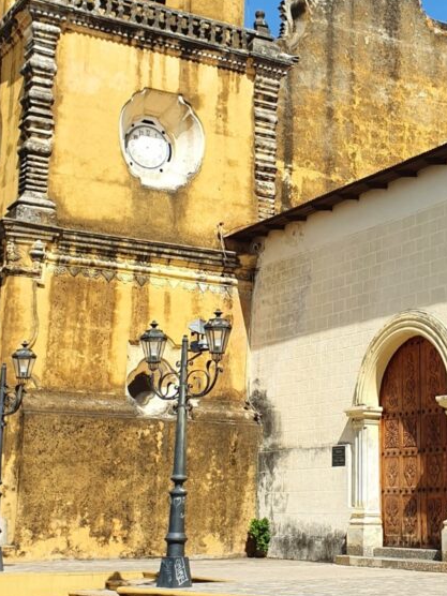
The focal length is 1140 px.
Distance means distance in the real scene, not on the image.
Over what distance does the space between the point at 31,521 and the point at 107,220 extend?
580 centimetres

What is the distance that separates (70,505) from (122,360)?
9.50 ft

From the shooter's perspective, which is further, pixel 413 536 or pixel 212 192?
pixel 212 192

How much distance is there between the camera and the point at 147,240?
72.9ft

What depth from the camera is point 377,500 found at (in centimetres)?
1948

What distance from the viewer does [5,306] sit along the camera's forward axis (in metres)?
20.9

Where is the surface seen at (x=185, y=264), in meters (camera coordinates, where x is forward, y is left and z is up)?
(22.67, 0.73, 0.67)

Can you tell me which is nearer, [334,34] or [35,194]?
[35,194]

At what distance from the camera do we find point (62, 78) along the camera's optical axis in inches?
869

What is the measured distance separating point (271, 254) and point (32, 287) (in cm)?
487

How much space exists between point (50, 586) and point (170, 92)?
1076 cm

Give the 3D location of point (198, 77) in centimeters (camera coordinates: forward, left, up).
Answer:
(2338, 50, 452)

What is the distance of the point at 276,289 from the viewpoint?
22.8 metres

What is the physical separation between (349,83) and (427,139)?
2.45 m

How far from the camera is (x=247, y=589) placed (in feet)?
46.4

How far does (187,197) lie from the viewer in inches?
907

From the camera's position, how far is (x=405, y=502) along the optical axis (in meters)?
19.0

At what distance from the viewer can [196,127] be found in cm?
2327

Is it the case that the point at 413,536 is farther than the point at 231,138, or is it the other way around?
the point at 231,138

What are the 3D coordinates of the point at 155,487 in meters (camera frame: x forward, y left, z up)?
(21.46, 1.24, -3.51)

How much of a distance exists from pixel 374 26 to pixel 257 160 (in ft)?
16.5
